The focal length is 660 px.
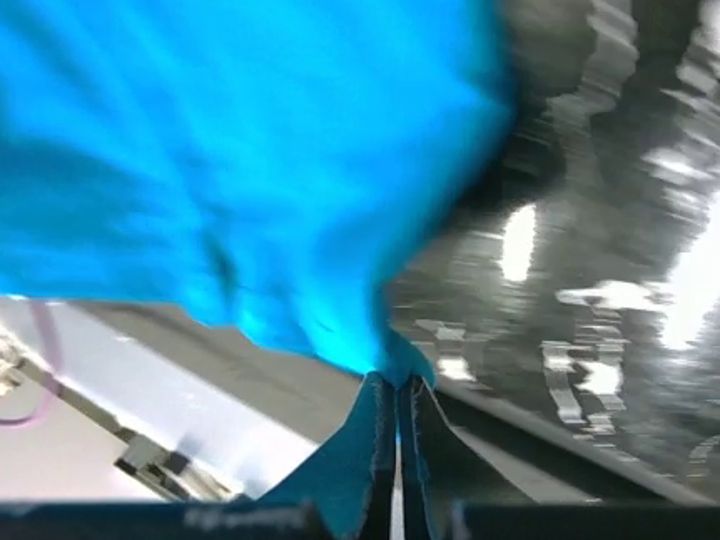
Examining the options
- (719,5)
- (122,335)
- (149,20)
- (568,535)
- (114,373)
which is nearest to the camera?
(568,535)

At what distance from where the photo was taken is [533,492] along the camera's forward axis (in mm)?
257

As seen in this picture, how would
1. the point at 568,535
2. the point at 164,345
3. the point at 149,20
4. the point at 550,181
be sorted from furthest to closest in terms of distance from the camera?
the point at 164,345, the point at 149,20, the point at 550,181, the point at 568,535

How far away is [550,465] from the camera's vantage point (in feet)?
0.78

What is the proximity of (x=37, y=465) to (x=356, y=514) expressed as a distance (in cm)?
249.8

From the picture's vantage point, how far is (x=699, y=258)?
0.12 metres

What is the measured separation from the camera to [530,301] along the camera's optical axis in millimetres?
168

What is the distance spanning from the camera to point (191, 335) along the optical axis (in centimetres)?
36.4

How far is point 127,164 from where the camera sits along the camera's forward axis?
214 mm

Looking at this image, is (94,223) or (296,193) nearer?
(296,193)

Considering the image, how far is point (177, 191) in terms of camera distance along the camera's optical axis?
0.682ft

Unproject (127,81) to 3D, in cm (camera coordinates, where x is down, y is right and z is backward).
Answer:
(-5.3, -6.5, -18.9)

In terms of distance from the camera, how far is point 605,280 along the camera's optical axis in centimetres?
14.5

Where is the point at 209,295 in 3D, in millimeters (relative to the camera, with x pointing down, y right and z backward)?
(8, -49, -218)

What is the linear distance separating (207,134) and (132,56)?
1.08 inches

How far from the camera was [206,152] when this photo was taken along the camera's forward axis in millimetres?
190

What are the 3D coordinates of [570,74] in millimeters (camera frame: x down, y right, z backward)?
(-34, 36, -112)

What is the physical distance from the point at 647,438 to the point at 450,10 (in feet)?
0.45

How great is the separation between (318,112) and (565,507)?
129 millimetres

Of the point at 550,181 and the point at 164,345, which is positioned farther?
the point at 164,345

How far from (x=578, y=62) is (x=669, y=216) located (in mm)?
35

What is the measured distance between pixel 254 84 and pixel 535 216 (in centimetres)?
7.2

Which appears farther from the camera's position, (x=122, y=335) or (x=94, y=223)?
(x=122, y=335)
